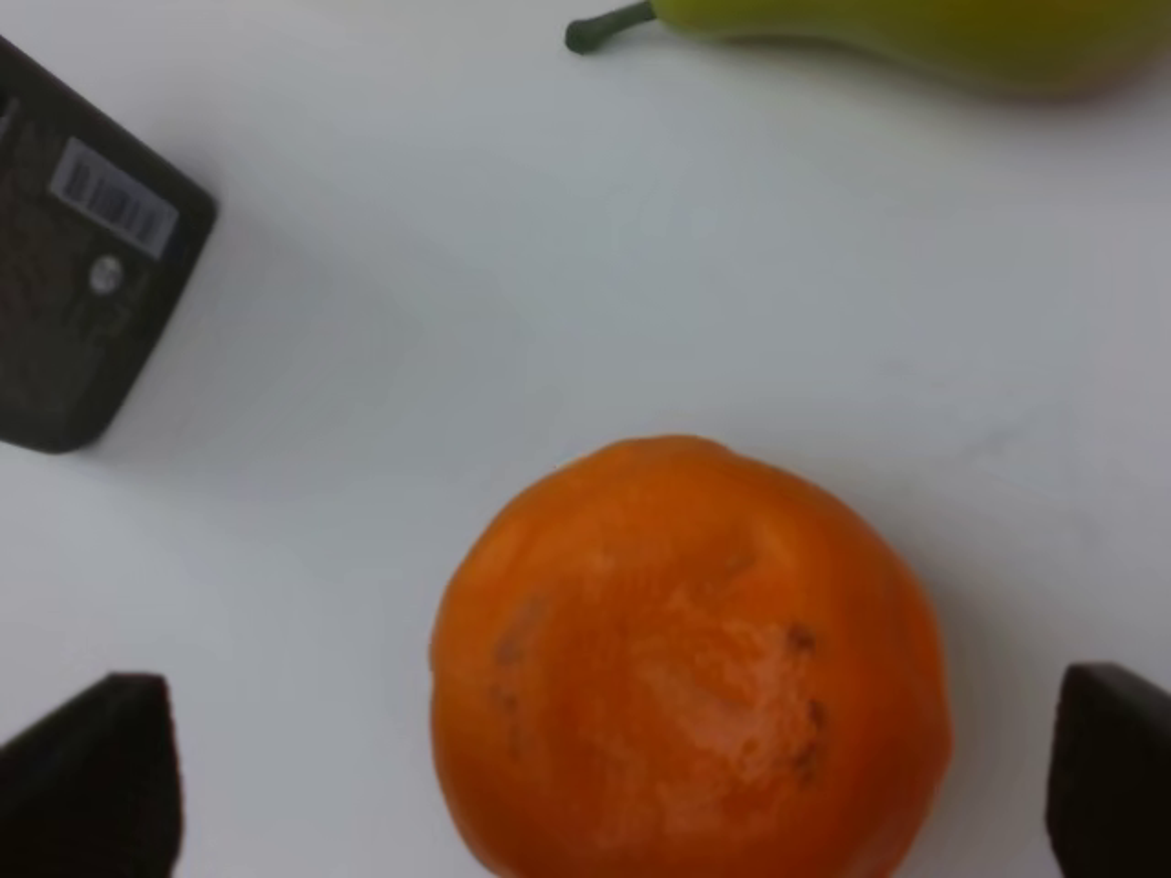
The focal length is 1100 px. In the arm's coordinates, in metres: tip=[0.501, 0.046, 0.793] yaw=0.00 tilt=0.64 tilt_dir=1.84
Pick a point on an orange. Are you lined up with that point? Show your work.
Orange: pixel (694, 661)
Going straight down, the gripper lands at: (648, 725)
Error right in the image ~ 0.006 m
Error up in the image ~ 0.007 m
Image right, in the arm's axes = (cos(yaw), sin(yaw)) = (cos(0.00), sin(0.00)) = (1.000, 0.000)
Image up, in the arm's axes = (-sin(yaw), cos(yaw)) = (0.000, 1.000)
Move = error right * image right + error up * image up = 0.006 * (1.000, 0.000) + 0.007 * (0.000, 1.000) = (0.006, 0.007) m
New position = tip + move = (0.501, 0.046) + (0.006, 0.007) = (0.507, 0.053) m
Length of the move = sqrt(0.006**2 + 0.007**2) = 0.009 m
Lined up (within 0.02 m)? 0.009 < 0.02, so yes
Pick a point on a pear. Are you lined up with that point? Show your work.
Pear: pixel (934, 33)
Going straight down, the gripper lands at: (648, 725)
Error right in the image ~ 0.042 m
Error up in the image ~ 0.097 m
Image right, in the arm's axes = (cos(yaw), sin(yaw)) = (cos(0.00), sin(0.00)) = (1.000, 0.000)
Image up, in the arm's axes = (-sin(yaw), cos(yaw)) = (0.000, 1.000)
Move = error right * image right + error up * image up = 0.042 * (1.000, 0.000) + 0.097 * (0.000, 1.000) = (0.042, 0.097) m
New position = tip + move = (0.501, 0.046) + (0.042, 0.097) = (0.543, 0.143) m
Length of the move = sqrt(0.042**2 + 0.097**2) = 0.106 m
Lined up (within 0.02 m)? 0.106 >= 0.02, so no
